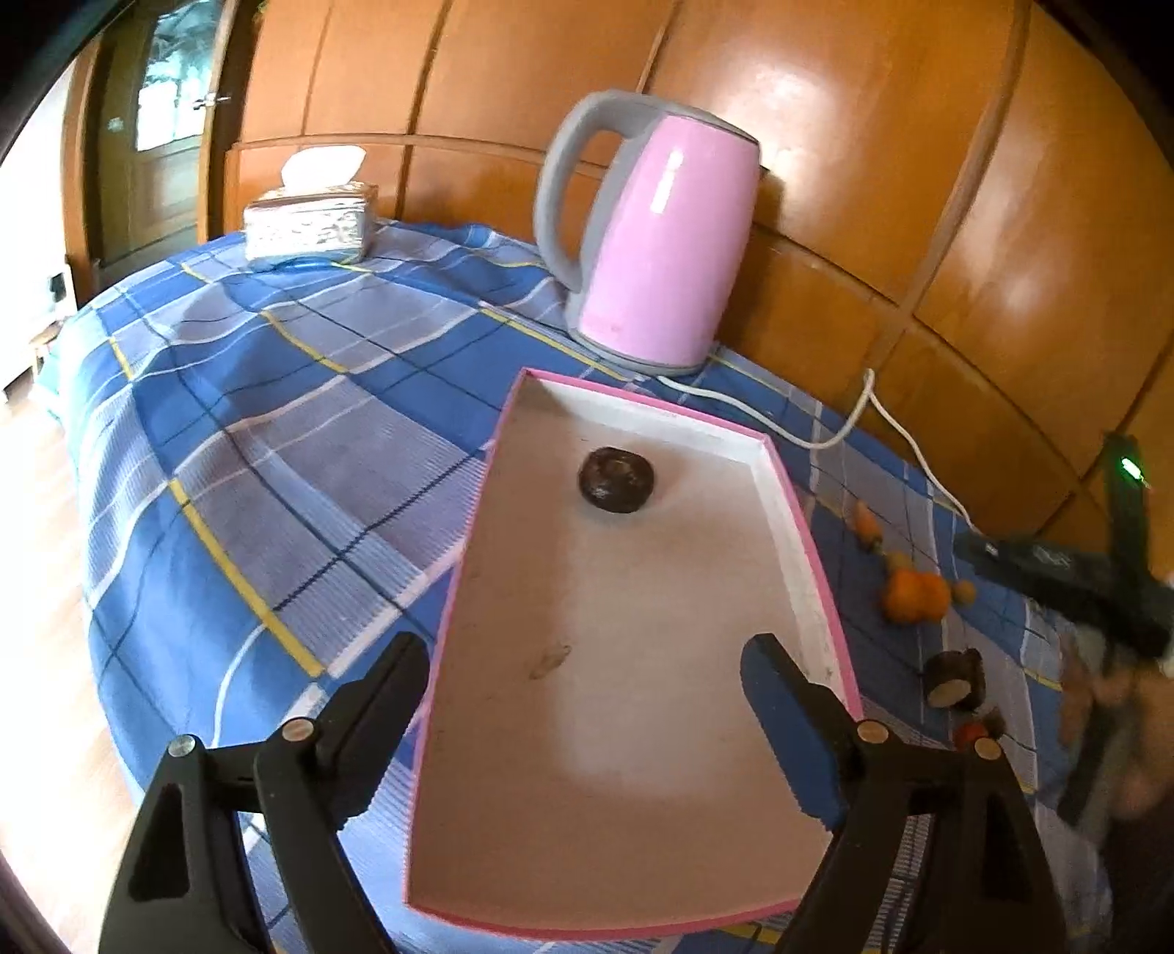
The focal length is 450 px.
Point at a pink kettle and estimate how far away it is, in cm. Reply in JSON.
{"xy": [661, 243], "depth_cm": 31.1}
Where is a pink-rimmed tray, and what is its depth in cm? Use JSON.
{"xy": [800, 529], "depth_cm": 25.5}
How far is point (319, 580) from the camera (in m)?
0.181
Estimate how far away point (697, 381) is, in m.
0.413
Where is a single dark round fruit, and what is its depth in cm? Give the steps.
Position in the image: (617, 479)
Endpoints: (581, 466), (651, 494)
Apparent size = √((651 − 581)² + (494 − 466)²) = 75 px
Real size ≈ 4.3 cm
Distance from the camera = focal length × real size / apparent size = 450 × 4.3 / 75 = 25.8 cm
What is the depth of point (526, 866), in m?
0.124
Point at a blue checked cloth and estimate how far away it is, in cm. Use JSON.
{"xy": [257, 456], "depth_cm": 21.6}
